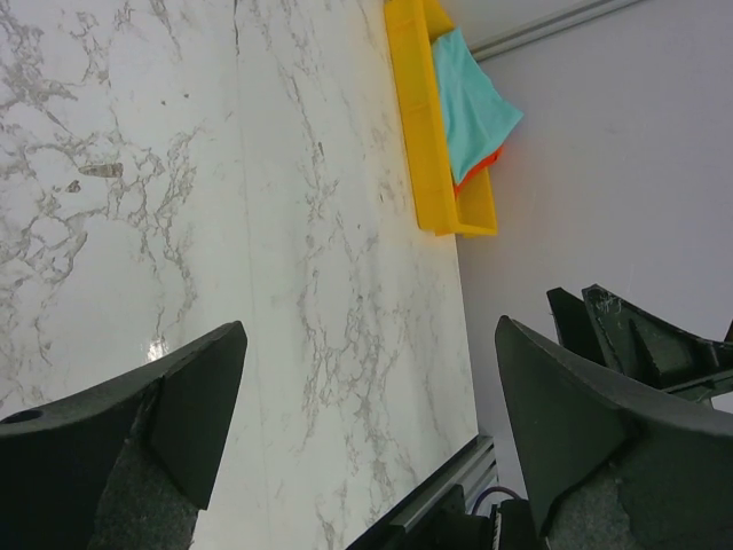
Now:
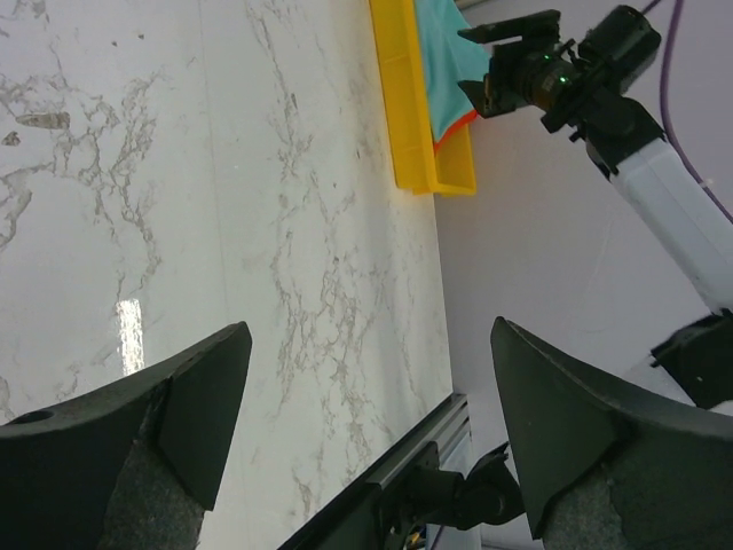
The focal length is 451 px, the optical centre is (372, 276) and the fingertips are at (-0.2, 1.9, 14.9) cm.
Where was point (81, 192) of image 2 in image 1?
[129, 233]
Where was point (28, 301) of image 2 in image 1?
[78, 331]
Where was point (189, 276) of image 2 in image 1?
[222, 311]
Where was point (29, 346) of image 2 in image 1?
[77, 372]
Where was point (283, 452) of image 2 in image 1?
[307, 487]
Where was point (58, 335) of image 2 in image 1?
[103, 363]
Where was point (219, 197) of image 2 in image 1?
[251, 238]
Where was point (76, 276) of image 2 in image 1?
[121, 309]
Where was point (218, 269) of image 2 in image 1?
[248, 305]
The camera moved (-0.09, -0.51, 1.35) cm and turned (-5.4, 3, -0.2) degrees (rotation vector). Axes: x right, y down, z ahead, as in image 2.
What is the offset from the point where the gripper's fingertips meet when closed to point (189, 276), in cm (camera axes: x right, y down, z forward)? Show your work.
Same point in image 1: (222, 311)
Lens distortion: small
With the camera's turn undone = (222, 311) rotated by (5.4, -3, 0.2) degrees = (196, 268)
Disparity in y = 268 - 276 = -8 px, too small to triangulate
Depth by eye ≈ 29.9 cm
Right of the camera = (x - centre x) · depth / focal length = (189 - 372) · 29.9 / 451 = -12.1 cm
Down from the camera = (y - centre y) · depth / focal length = (276 - 276) · 29.9 / 451 = 0.0 cm
From the fingertips = (right, down, depth) - fingertips = (-12.1, 0.0, 29.9) - (-0.2, 1.9, 14.9) = (-11.9, -1.9, 15.0) cm
Would closing now pinch that exact spot? no
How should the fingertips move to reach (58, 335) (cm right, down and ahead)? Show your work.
Same point in image 1: (103, 363)
Lens distortion: small
With the camera's turn undone = (103, 363) rotated by (5.4, -3, 0.2) degrees = (74, 321)
Disparity in x = 74 - 58 = 16 px
Pixels from centre = 74 - 372 = -298 px
Depth = (focal length · move right - pixels from centre · move ahead) / disparity = (451 · (-0.09) - (-298) · 1.35) / 16 = (-40.59 - (-402.3)) / 16 = 361.71 / 16 = 22.6 cm
Right of the camera ≈ -16.0 cm
Down from the camera ≈ 3.0 cm
From the fingertips = (right, down, depth) - fingertips = (-16.0, 3.0, 22.6) - (-0.2, 1.9, 14.9) = (-15.8, 1.1, 7.7) cm
Would closing now pinch that exact spot? no
